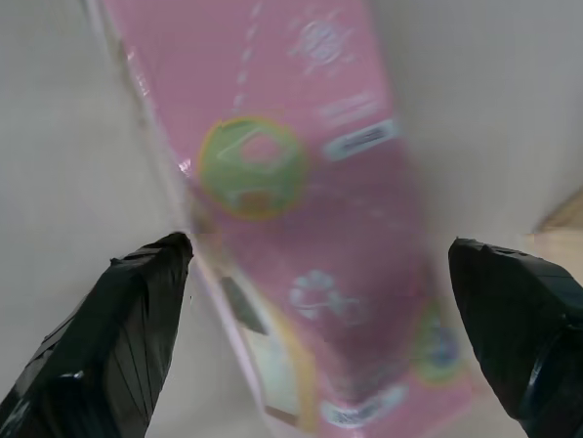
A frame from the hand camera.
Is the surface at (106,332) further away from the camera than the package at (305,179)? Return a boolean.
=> False
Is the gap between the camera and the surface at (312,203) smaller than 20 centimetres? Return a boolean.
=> True
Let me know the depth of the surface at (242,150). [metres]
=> 0.082 metres
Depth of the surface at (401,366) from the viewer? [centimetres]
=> 10.0 centimetres
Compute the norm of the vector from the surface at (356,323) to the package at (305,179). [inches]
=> 1.4 inches
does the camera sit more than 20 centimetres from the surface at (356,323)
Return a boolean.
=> False
